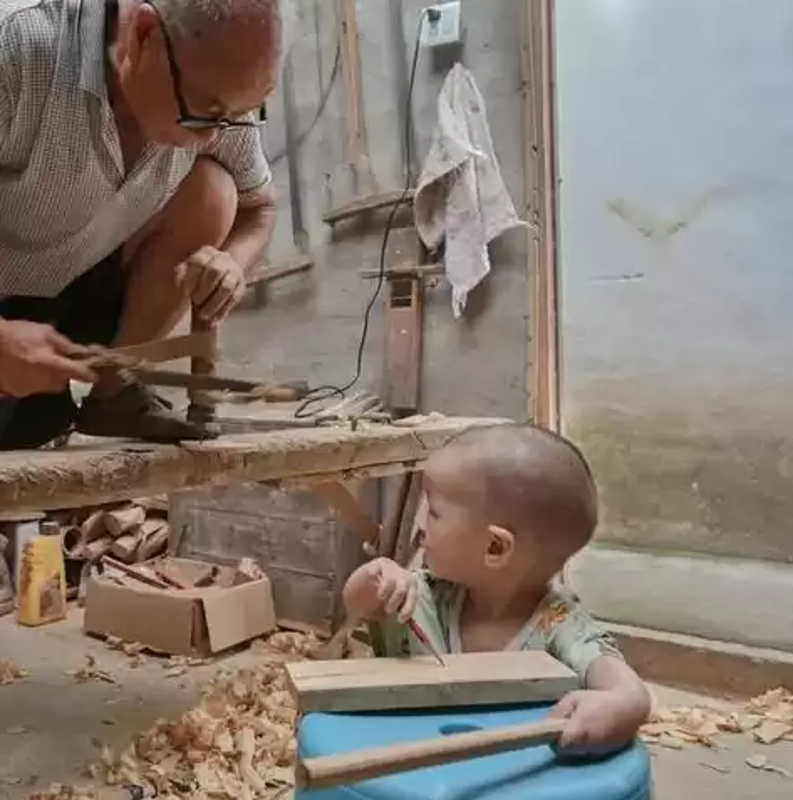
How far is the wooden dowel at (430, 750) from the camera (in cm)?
79.2
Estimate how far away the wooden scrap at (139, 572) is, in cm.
244.1
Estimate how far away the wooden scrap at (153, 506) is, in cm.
298.0
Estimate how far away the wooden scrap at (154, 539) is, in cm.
283.2
